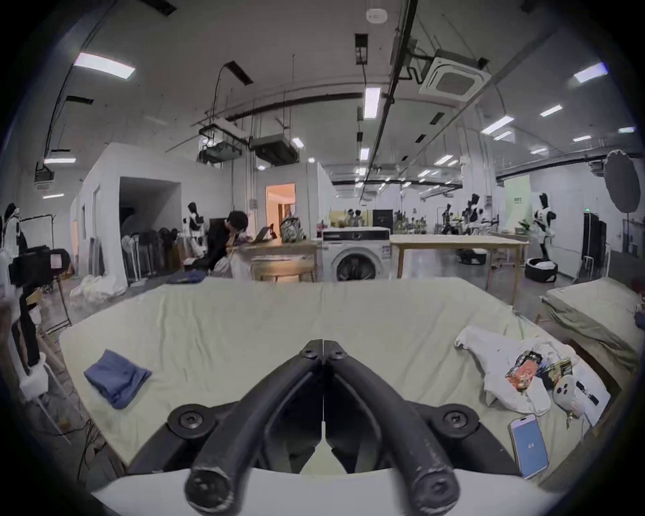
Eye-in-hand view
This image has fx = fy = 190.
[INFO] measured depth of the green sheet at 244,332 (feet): 2
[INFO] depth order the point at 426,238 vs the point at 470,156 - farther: point at 470,156
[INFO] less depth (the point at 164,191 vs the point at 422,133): point at 164,191
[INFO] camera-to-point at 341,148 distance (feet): 26
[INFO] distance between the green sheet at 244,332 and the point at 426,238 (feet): 6
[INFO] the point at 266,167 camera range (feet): 21
